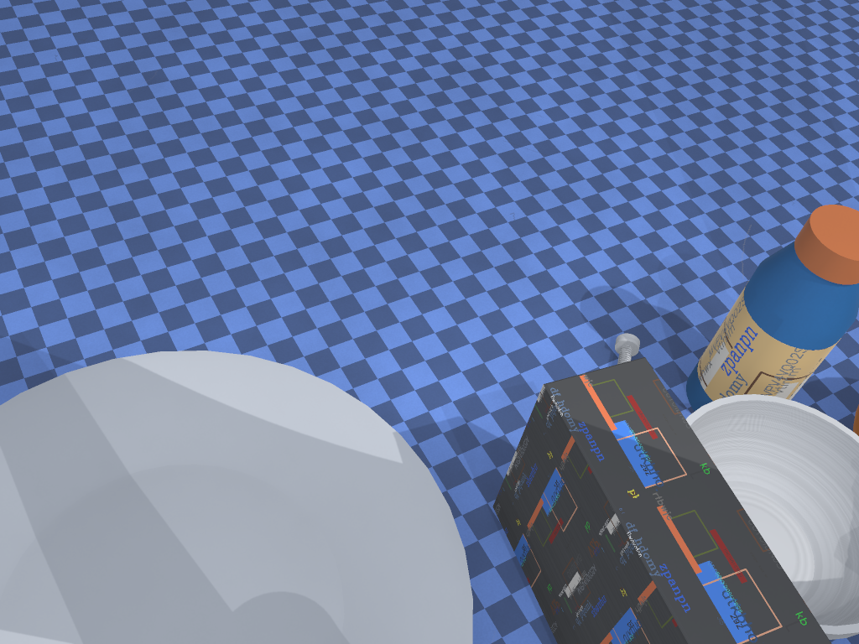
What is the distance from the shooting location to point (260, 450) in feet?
1.175

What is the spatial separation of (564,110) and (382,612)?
0.341 m

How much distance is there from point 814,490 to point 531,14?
1.246 ft

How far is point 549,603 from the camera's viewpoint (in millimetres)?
331

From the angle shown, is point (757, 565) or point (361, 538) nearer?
point (757, 565)

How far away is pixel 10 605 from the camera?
1.018 feet

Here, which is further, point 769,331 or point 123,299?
point 123,299

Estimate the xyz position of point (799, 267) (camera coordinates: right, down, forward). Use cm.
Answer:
(14.3, -2.1, 34.0)

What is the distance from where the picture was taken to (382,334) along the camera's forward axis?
414mm

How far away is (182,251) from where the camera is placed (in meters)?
0.429

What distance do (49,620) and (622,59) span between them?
0.476 m

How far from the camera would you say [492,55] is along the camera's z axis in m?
0.571

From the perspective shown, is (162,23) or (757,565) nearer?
(757,565)

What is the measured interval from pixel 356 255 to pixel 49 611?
214mm

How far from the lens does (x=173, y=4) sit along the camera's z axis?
558 mm

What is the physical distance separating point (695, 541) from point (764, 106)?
0.400 m

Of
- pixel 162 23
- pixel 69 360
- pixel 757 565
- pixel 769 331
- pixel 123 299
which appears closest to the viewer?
pixel 757 565

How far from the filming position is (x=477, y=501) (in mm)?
366

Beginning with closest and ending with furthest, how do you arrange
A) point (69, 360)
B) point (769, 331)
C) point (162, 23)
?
point (769, 331)
point (69, 360)
point (162, 23)

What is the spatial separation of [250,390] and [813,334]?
0.228 m

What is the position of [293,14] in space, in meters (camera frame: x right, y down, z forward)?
(-0.088, -0.199, 0.569)

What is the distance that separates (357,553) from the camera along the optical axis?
337mm

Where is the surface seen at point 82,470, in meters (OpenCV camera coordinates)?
(-0.135, 0.058, 0.343)
